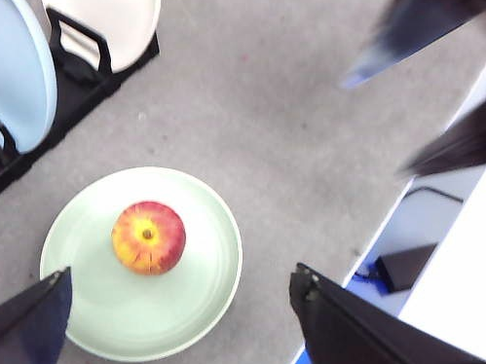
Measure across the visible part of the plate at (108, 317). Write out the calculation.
Actual size ≈ 20.0 cm
Edge pixels: (105, 176), (183, 350)
Size in the image = √((183 − 105)² + (350 − 176)²) = 191 px
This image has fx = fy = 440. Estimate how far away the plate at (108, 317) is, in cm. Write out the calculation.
Distance = focal length × actual size / size in the image = 440 × 20.0 / 191 = 46.1 cm
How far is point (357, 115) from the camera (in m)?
0.530
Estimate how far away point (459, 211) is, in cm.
45.9
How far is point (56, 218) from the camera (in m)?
0.467
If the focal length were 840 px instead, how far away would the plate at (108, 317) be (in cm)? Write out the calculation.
Distance = focal length × actual size / size in the image = 840 × 20.0 / 191 = 88.0 cm
